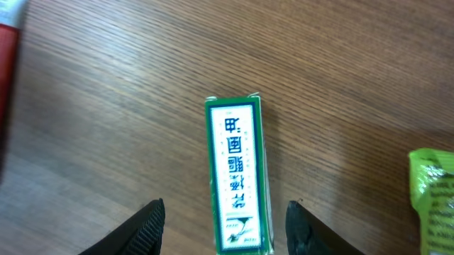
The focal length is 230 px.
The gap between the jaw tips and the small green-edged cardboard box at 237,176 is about 0.04 m.
